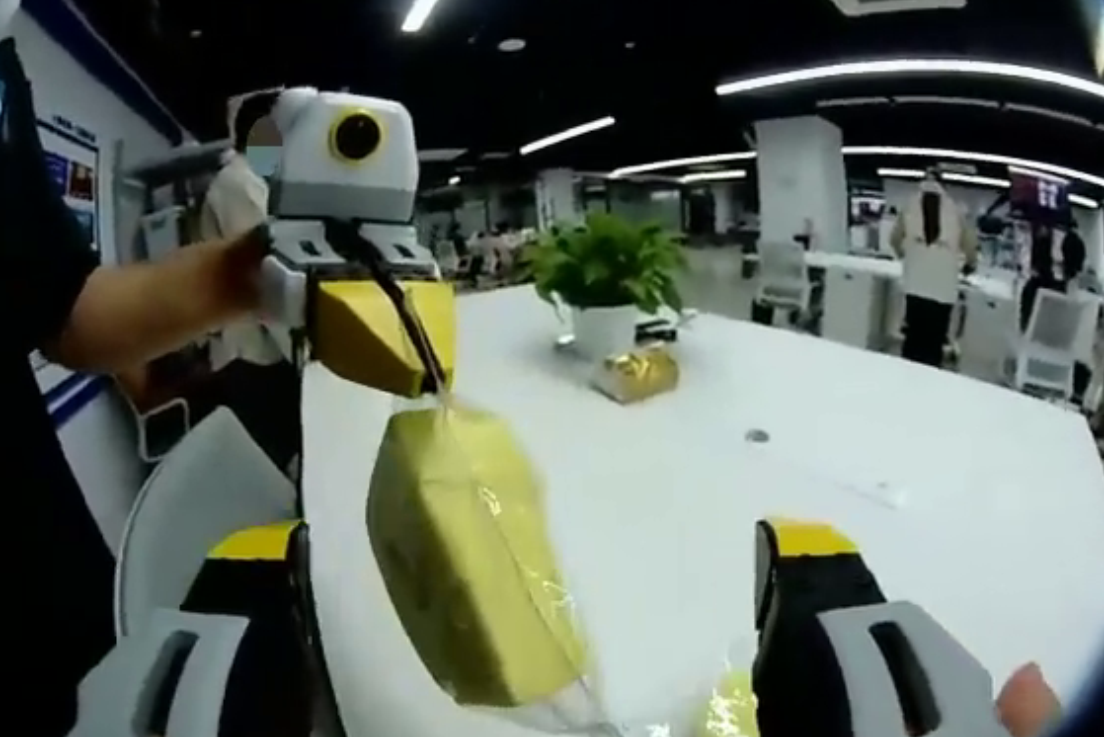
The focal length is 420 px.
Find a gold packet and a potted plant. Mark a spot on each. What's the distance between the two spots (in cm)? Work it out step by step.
Gold packet: pixel (634, 376), depth ~ 69.9 cm
Potted plant: pixel (613, 267), depth ~ 81.3 cm
Difference across the image ~ 20.9 cm
Depth difference = 81.3 - 69.9 = 11.4 cm
Distance = sqrt(difference across the image**2 + depth difference**2) = sqrt(20.9**2 + 11.4**2) = 23.8 cm
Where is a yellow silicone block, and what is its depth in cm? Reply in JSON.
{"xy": [459, 538], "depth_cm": 9.1}
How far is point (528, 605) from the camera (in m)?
0.08
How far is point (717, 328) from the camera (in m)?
1.10
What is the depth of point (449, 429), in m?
0.11
